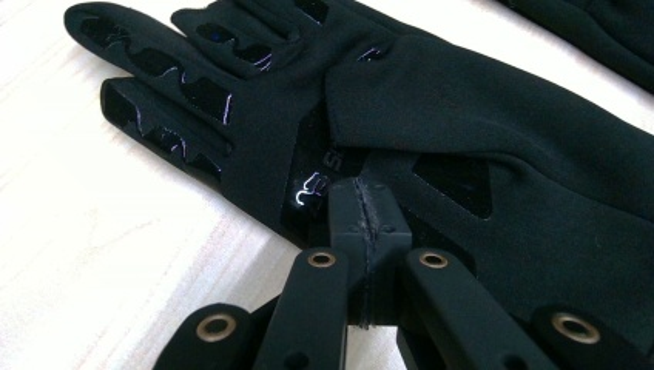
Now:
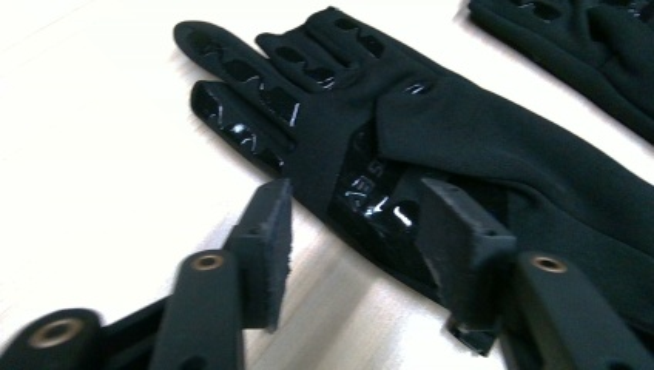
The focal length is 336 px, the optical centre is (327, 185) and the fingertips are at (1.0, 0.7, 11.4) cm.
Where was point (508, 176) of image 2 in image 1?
[486, 147]
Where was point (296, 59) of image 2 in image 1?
[224, 37]
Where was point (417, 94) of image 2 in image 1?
[372, 62]
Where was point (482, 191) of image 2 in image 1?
[459, 168]
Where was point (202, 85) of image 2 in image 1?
[111, 85]
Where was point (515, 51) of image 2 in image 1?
out of view
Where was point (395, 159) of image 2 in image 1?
[352, 146]
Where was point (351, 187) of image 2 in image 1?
[305, 189]
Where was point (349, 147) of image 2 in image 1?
[298, 139]
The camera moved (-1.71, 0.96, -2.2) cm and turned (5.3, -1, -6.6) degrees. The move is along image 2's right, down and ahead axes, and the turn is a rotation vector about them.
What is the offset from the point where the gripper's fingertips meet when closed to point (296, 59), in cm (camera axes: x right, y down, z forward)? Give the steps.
Same point in image 1: (224, 37)
Lens distortion: small
Corrected for the turn = (224, 37) rotated by (-5.3, 1, 6.6) degrees = (249, 63)
Parallax in x = 249 - 296 = -47 px
Pixels from centre = 249 - 327 = -78 px
Depth = (focal length * move right - pixels from centre * move ahead) / parallax = (336 * (-1.71) - (-78) * (-2.2)) / (-47) = (-574.56 - 171.6) / (-47) = -746.16 / (-47) = 15.9 cm
Right of the camera = (x - centre x) * depth / focal length = (296 - 327) * 15.9 / 336 = -1.5 cm
Down from the camera = (y - centre y) * depth / focal length = (59 - 185) * 15.9 / 336 = -6.0 cm
From the fingertips = (right, down, depth) - fingertips = (-1.5, -6.0, 15.9) - (1.0, 0.7, 11.4) = (-2.5, -6.7, 4.5) cm
Between the fingers? no
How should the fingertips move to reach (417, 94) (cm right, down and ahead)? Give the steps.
Same point in image 1: (372, 62)
Lens distortion: small
Corrected for the turn = (372, 62) rotated by (-5.3, 1, 6.6) degrees = (388, 102)
Parallax in x = 388 - 417 = -29 px
Pixels from centre = 388 - 327 = 61 px
Depth = (focal length * move right - pixels from centre * move ahead) / parallax = (336 * (-1.71) - 61 * (-2.2)) / (-29) = (-574.56 - (-134.2)) / (-29) = -440.36 / (-29) = 15.2 cm
Right of the camera = (x - centre x) * depth / focal length = (417 - 327) * 15.2 / 336 = 4.1 cm
Down from the camera = (y - centre y) * depth / focal length = (94 - 185) * 15.2 / 336 = -4.1 cm
From the fingertips = (right, down, depth) - fingertips = (4.1, -4.1, 15.2) - (1.0, 0.7, 11.4) = (3.1, -4.8, 3.8) cm
Between the fingers? no
